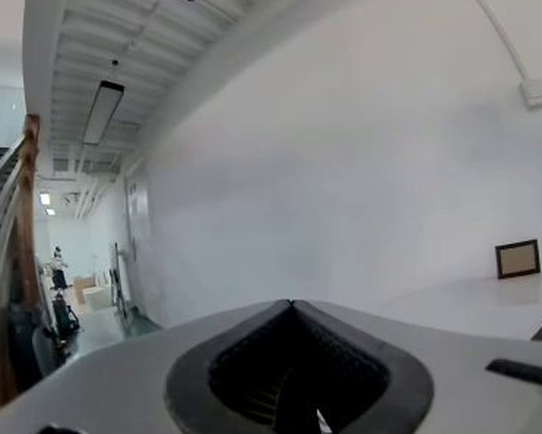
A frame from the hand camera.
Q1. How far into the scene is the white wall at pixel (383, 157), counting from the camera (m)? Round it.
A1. 0.8 metres.

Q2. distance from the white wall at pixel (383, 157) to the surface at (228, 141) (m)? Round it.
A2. 1.0 metres.

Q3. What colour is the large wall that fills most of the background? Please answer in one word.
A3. White

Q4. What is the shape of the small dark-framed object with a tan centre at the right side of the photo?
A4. Roughly rectangular

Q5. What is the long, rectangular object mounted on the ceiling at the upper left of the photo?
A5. It is a ceiling light fixture.

